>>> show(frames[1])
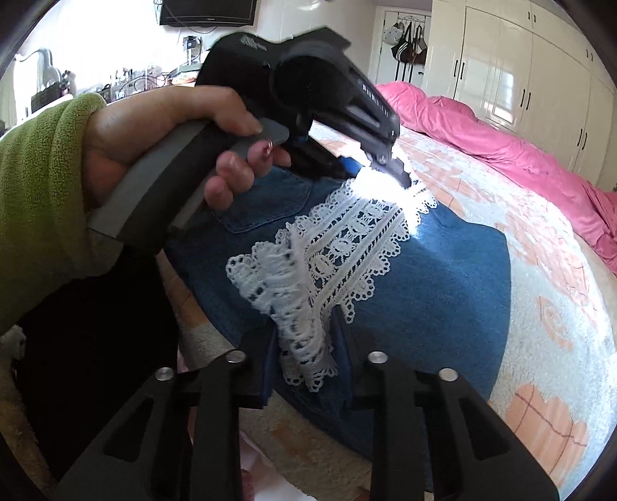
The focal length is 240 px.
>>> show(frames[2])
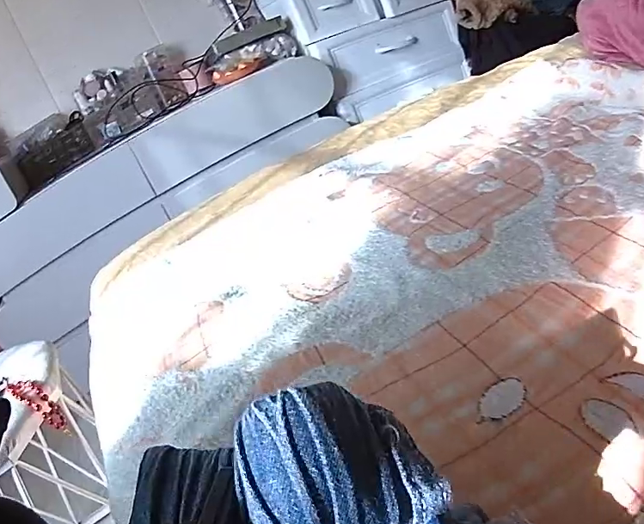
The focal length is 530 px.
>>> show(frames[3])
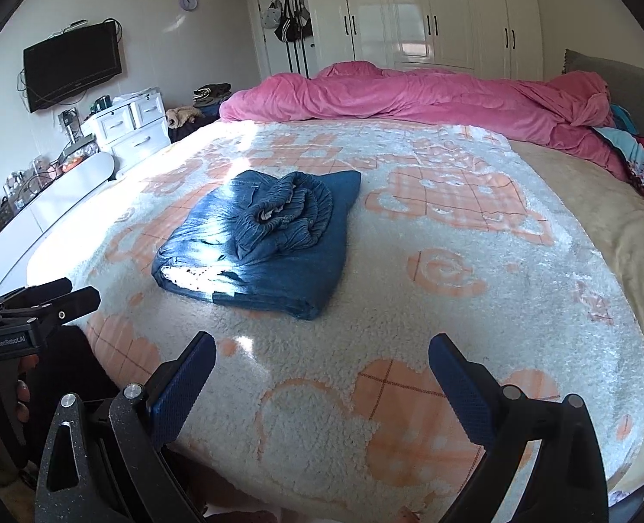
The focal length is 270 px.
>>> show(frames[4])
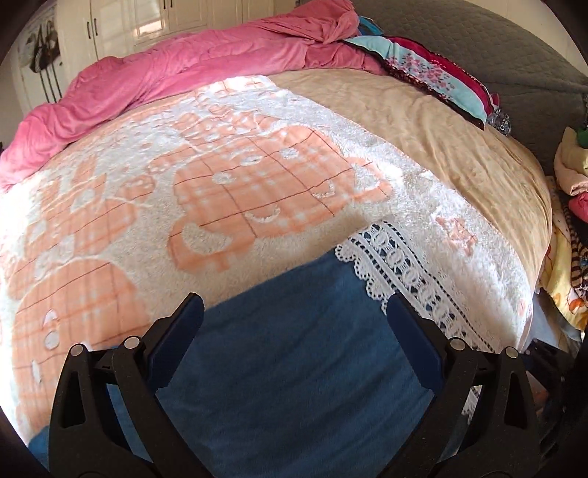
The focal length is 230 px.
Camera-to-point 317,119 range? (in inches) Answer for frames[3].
31.8
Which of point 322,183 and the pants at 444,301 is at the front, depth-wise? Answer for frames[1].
pants at 444,301
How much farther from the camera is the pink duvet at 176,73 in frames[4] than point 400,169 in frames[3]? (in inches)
2.4
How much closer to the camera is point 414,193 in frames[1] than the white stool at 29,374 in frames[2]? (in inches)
18.7
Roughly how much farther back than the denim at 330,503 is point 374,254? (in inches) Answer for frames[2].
15.1
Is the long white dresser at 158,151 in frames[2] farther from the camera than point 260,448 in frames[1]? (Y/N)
Y
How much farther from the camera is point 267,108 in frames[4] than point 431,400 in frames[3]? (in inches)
9.0
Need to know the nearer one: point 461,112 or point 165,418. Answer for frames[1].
point 165,418
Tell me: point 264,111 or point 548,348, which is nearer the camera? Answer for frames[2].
point 548,348
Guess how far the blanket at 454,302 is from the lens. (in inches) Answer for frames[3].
7.5
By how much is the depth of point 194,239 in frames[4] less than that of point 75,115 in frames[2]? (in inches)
51.3
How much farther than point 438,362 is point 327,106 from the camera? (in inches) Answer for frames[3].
26.5
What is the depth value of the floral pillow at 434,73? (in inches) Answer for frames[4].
20.9
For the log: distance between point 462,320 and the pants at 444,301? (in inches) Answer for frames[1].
0.7
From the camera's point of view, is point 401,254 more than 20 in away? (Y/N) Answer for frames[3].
N
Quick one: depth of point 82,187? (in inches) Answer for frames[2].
50.9
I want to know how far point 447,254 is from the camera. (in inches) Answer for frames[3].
9.2
